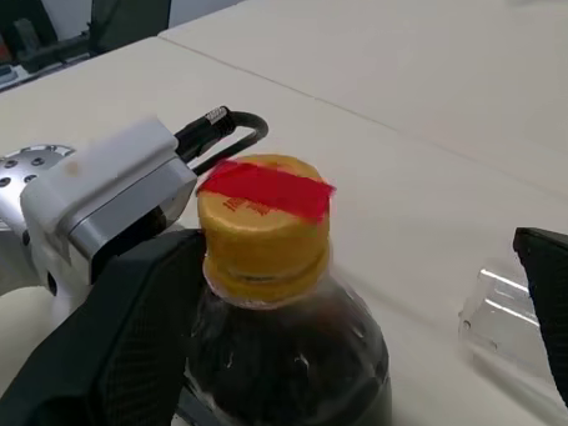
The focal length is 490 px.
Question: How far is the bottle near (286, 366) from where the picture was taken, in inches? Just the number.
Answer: 4.4

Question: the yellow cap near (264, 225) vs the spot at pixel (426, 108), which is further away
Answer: spot at pixel (426, 108)

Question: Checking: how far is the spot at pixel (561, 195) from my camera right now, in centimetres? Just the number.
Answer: 31.6

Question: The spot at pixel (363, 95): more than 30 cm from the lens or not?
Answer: yep

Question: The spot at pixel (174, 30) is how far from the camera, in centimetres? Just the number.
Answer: 71.4

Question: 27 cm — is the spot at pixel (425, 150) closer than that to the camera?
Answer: nope

